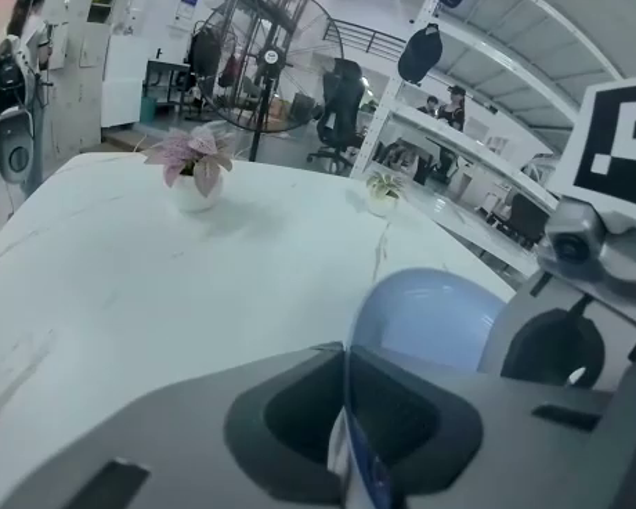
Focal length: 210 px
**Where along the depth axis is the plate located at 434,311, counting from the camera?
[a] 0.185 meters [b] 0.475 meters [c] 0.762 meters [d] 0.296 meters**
a

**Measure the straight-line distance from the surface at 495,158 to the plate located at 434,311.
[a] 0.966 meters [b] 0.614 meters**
a

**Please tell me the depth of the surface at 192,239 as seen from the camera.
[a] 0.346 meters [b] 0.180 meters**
b

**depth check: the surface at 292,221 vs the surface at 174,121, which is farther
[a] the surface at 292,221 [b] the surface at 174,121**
b

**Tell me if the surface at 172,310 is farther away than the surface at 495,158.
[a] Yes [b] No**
b

